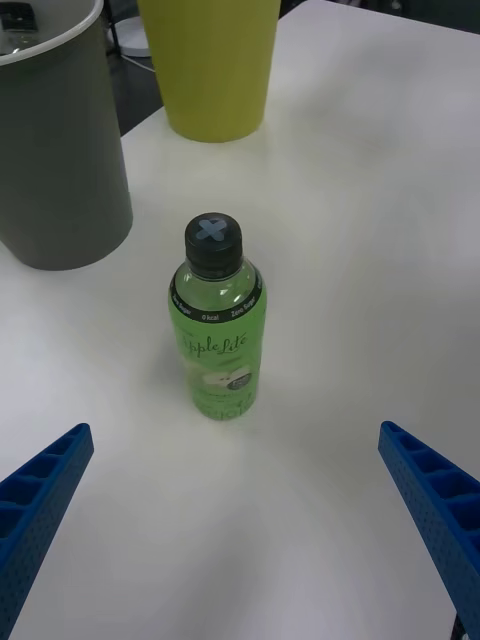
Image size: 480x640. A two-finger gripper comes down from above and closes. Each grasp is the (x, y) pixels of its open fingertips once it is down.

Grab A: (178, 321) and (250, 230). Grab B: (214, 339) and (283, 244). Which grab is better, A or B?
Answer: A

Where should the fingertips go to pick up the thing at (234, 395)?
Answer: [[143, 279], [288, 272]]

